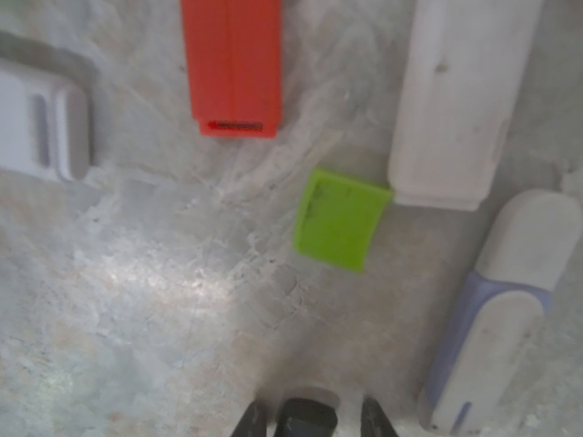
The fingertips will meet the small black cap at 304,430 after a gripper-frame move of 0.3 cm to the left, 0.0 cm down and 0.5 cm back.
